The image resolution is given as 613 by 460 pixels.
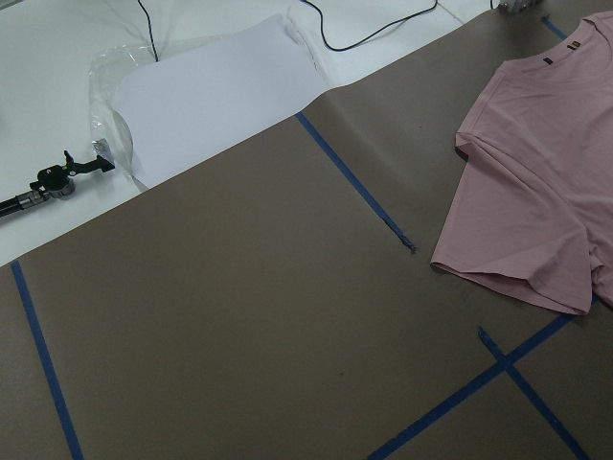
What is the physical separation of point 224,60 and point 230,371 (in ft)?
1.858

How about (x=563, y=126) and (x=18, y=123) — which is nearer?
(x=563, y=126)

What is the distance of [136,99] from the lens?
771mm

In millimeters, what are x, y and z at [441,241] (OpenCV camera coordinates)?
(155, 10, 514)

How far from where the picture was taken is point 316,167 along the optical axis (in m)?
0.571

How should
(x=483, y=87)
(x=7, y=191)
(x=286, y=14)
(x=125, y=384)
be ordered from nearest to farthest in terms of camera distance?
(x=125, y=384)
(x=483, y=87)
(x=7, y=191)
(x=286, y=14)

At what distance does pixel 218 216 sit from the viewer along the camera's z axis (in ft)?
1.797

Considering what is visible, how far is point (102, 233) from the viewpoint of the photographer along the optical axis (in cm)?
54.6

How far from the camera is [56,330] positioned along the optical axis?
0.494m

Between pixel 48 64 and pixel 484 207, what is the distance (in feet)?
2.672

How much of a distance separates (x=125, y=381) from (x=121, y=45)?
0.661 metres

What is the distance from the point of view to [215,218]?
0.547 m

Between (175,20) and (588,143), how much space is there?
0.755 metres

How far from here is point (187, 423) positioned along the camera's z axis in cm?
44.2

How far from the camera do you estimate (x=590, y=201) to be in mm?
524

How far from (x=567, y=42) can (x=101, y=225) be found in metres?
0.692

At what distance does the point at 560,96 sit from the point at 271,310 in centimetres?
48.1

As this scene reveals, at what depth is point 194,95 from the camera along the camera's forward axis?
0.766m

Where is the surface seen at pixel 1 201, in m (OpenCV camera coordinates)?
(-0.482, -0.049, 0.700)

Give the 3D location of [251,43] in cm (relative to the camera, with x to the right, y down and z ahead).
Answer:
(-10.1, -34.4, 81.1)

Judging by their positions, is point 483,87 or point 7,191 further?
point 7,191

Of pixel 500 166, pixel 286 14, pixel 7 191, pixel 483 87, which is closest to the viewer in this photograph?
pixel 500 166

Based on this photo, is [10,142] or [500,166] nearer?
[500,166]
